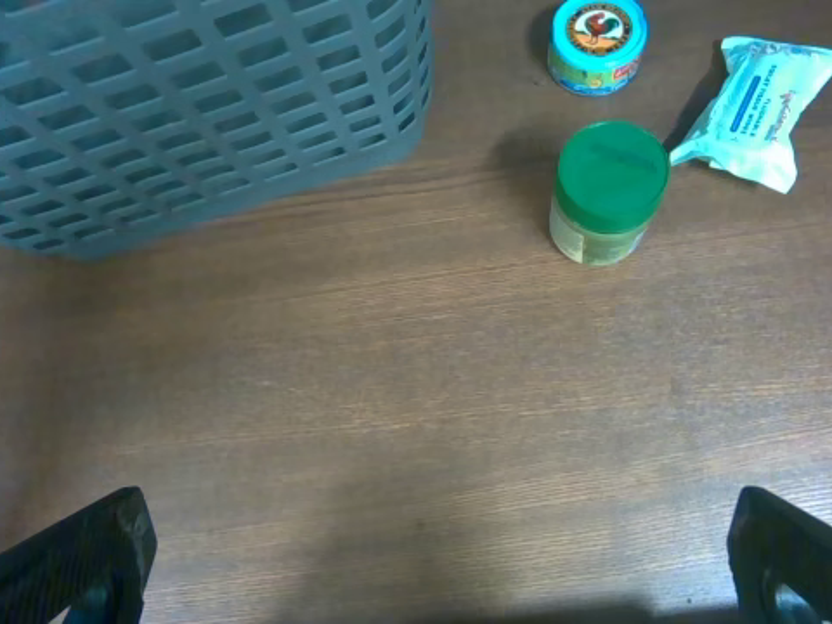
- What's the grasp width for the green-lidded jar in cm? A rough figure will do.
- 6 cm.
- length the green-lidded jar please
Measure in cm. A rough figure will do.
- 9 cm.
- Which has more distance from the camera: the green-lidded jar or the white-green packet?
- The white-green packet.
- If I drew a straight line from the green-lidded jar @ x=612, y=167 to the white-green packet @ x=782, y=71, how long would it be in cm? A rough figure will do.
- 18 cm.
